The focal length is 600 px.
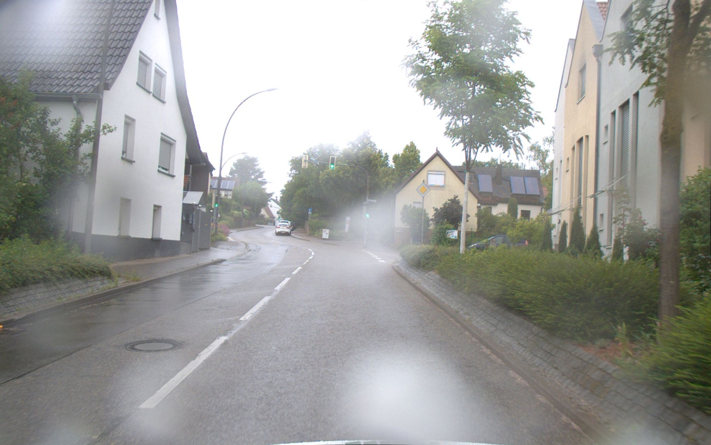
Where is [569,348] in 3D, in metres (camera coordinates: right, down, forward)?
(2.11, 1.26, 6.07)

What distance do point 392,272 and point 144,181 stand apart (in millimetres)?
8411

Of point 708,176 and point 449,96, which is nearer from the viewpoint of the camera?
point 708,176

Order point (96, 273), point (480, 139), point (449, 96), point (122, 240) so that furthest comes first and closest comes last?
1. point (122, 240)
2. point (480, 139)
3. point (449, 96)
4. point (96, 273)

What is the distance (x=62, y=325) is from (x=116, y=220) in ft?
21.5

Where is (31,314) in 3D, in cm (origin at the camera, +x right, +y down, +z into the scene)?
(-511, 141, 925)

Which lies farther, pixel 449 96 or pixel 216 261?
pixel 216 261

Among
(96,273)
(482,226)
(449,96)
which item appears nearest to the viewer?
(96,273)

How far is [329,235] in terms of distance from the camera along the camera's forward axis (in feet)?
203

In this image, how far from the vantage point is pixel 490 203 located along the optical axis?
173 feet

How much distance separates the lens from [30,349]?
9932mm

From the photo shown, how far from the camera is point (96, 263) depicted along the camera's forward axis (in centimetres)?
1245

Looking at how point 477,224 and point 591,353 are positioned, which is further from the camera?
point 477,224

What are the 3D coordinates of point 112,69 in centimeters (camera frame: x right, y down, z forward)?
(-686, -392, 1647)

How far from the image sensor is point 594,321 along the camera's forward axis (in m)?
6.26

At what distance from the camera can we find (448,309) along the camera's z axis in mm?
10550

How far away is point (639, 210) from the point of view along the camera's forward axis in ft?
46.5

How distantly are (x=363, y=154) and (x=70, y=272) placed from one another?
54.8m

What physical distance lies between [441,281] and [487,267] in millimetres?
3715

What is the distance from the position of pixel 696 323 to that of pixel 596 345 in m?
2.15

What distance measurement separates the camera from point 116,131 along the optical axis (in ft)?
56.0

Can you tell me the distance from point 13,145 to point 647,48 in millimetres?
13297

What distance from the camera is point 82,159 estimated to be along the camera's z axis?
15818 mm
